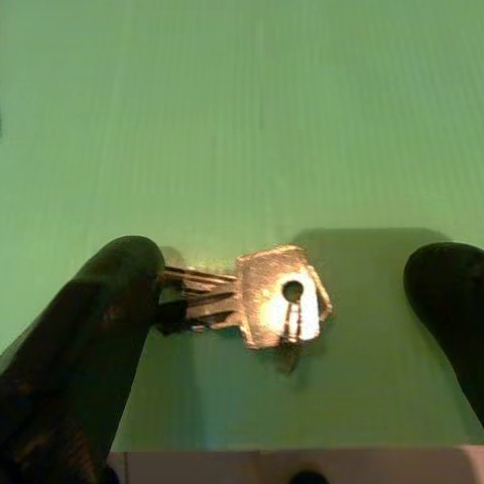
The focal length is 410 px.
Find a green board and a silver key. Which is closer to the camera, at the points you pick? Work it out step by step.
Green board: at (359, 131), depth ≈ 12.3 cm
Silver key: at (274, 297), depth ≈ 10.0 cm
Depths: 10.0 < 12.3
Closer to the camera: silver key
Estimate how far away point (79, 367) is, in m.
0.061
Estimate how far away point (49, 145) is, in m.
0.129
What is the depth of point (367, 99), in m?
0.127
